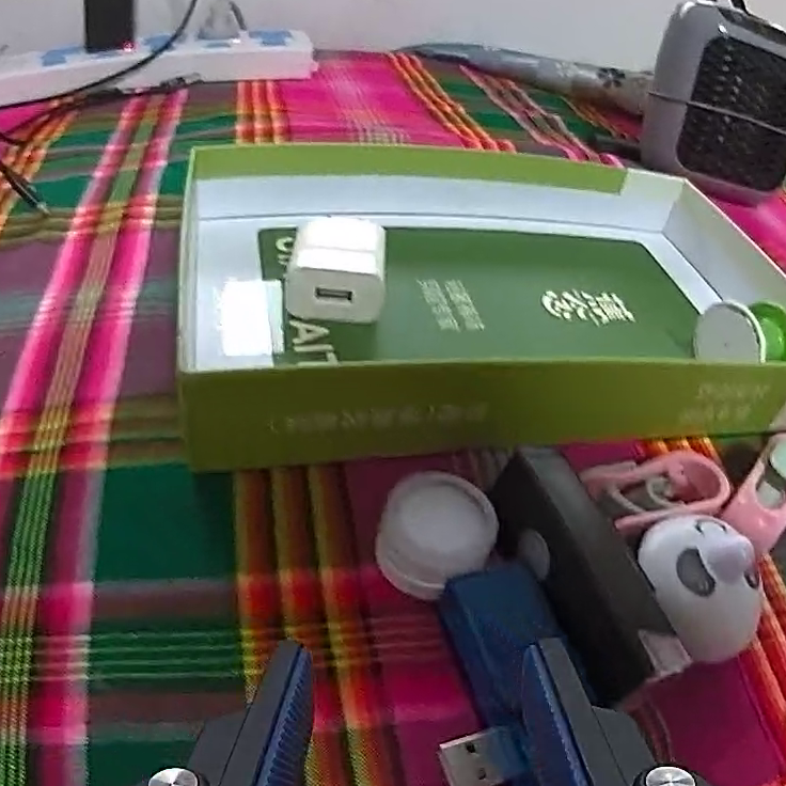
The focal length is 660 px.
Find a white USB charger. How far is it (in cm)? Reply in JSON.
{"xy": [335, 280], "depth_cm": 20.9}
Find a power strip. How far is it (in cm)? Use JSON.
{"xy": [252, 53], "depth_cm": 38.9}
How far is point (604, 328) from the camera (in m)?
0.246
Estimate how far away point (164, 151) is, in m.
0.298
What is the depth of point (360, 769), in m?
0.131
